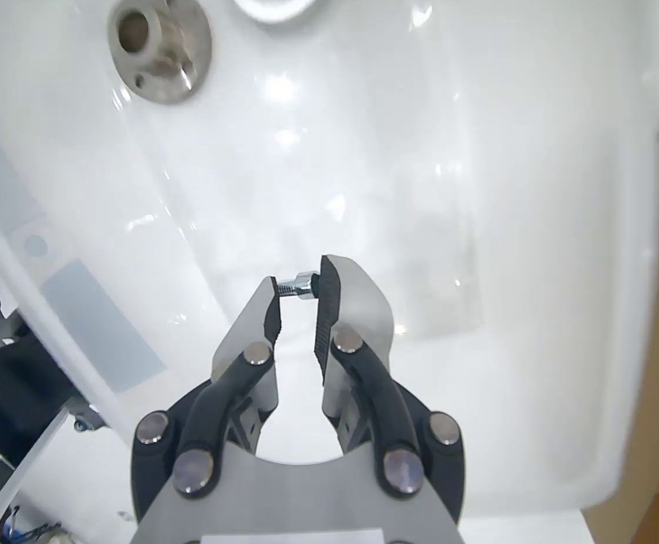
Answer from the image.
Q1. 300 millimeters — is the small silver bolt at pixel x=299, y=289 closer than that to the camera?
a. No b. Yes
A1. b.

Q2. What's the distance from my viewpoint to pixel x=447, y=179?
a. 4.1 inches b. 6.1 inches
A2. b.

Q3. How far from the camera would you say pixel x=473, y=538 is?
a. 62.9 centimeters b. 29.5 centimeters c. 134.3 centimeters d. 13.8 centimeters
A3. b.

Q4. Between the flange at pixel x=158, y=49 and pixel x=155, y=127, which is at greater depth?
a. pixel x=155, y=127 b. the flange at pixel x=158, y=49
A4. a.

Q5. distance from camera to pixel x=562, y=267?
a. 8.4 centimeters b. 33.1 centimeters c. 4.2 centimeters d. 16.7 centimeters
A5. d.

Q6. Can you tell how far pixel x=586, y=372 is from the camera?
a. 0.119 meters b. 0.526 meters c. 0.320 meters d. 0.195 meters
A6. d.

